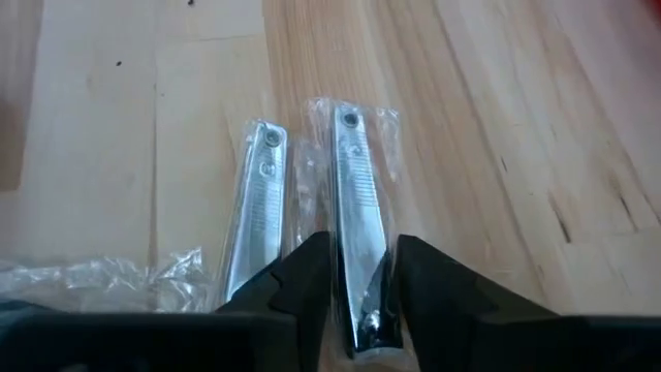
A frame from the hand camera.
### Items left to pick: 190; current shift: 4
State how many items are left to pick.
190 items

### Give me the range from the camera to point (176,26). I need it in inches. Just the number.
5.2

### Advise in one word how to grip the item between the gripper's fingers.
Gently

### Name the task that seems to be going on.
Picking up wrapped nail clippers

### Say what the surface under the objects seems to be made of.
It seems to be made of light-coloured wood.

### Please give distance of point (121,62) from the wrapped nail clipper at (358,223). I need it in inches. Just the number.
4.2

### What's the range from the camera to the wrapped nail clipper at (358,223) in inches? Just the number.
4.1

